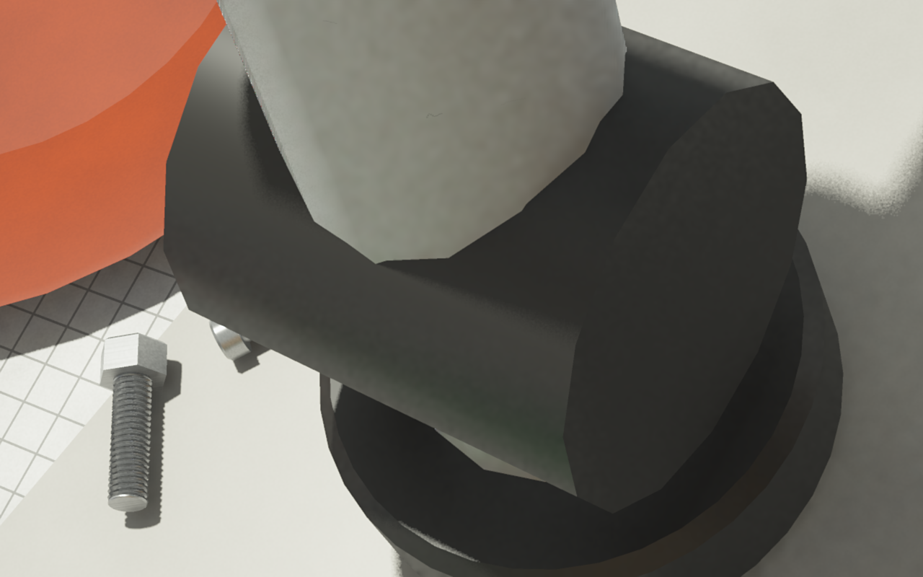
[INFO] viewer distance to the bolt at (130, 429): 586 millimeters
[INFO] depth reading for the spot at (508, 203): 431 millimeters
[INFO] farther object (the spot at (151, 180) | the spot at (716, 313)): the spot at (151, 180)
[INFO] farther from lens, the spot at (329, 88) or the spot at (655, 508): the spot at (655, 508)
[INFO] the bolt at (130, 429) ↔ the spot at (151, 180) distance: 69 millimeters
